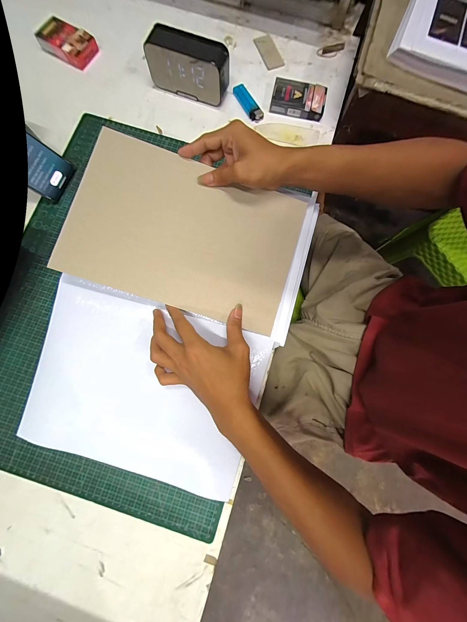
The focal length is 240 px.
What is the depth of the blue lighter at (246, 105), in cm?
44.6
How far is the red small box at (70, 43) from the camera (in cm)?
44.9
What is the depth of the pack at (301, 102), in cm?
44.3
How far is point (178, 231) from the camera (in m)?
0.326
